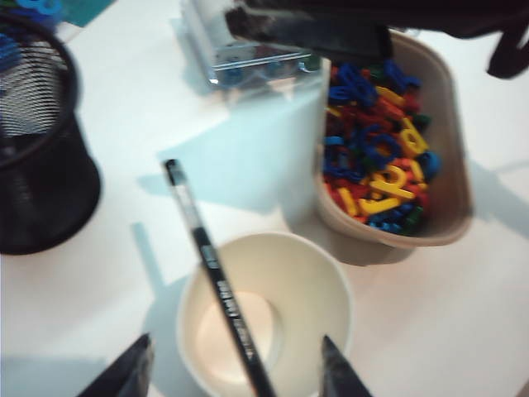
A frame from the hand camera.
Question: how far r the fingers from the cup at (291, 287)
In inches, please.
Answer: About 4.9 in.

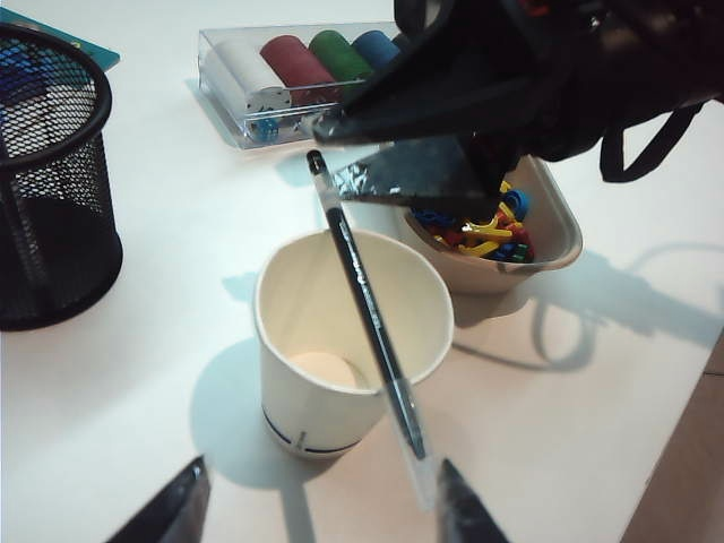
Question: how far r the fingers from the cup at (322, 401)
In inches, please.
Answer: About 3.0 in.

